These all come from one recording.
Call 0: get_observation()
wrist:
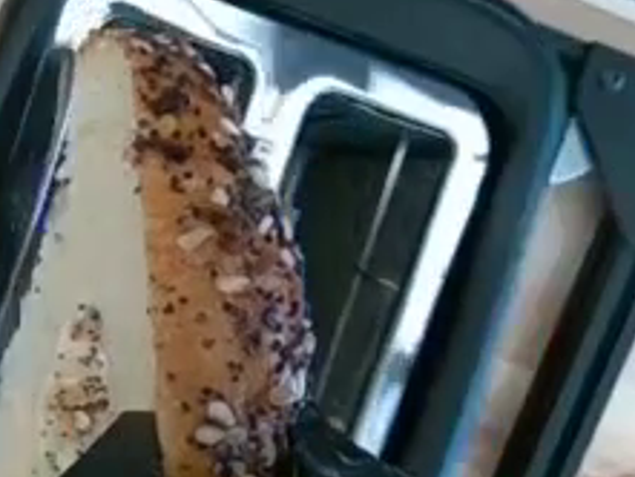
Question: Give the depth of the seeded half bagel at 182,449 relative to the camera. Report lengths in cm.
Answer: Roughly 9.7 centimetres.

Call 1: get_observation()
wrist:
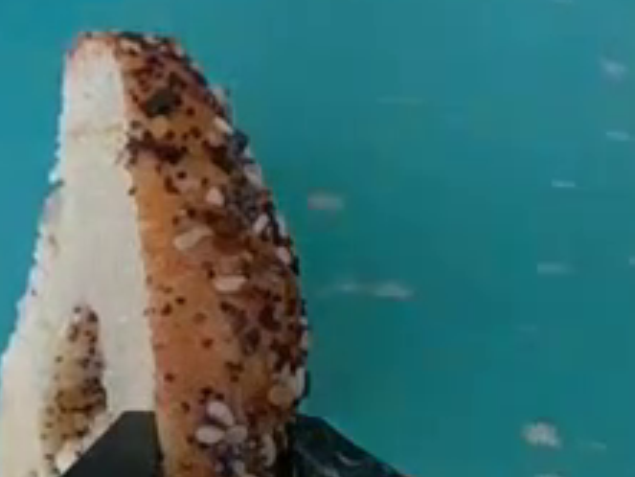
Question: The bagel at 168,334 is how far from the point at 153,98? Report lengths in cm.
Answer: Roughly 3.1 centimetres.

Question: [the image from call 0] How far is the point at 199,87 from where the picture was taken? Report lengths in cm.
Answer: Roughly 11.8 centimetres.

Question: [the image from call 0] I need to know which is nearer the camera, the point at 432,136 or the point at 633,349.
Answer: The point at 432,136.

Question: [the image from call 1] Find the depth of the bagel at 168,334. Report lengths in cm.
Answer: Roughly 9.8 centimetres.

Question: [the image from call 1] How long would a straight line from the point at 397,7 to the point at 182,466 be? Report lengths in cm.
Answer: Roughly 9.8 centimetres.

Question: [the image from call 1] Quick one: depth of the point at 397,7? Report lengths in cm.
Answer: Roughly 16.6 centimetres.

